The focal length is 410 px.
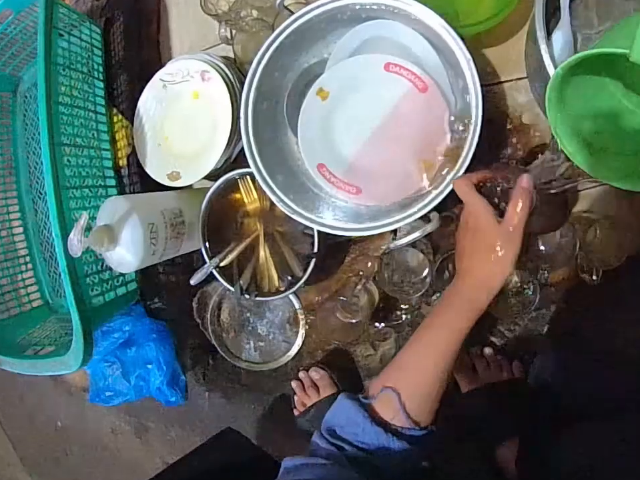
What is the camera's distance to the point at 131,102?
0.66 metres

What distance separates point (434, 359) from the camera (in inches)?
14.51

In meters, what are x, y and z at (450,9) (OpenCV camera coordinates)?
(0.195, -0.371, 0.563)

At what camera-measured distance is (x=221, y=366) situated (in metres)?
0.75

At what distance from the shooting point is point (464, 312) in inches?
14.83

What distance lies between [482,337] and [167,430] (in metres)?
0.64

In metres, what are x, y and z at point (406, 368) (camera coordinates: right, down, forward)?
(0.076, 0.123, 0.372)

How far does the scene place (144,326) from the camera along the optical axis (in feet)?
2.23

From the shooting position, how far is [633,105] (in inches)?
11.76

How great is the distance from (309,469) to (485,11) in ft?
2.16

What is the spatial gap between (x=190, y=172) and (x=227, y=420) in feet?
1.41

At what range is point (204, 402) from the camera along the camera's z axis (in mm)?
703

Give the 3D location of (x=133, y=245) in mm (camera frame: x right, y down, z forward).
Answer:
(-253, 14, 512)

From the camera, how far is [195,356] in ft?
2.48

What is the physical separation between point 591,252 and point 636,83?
0.28 meters

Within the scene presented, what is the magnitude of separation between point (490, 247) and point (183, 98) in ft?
1.74

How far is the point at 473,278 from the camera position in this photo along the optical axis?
0.38m

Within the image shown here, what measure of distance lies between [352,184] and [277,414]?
1.389 ft
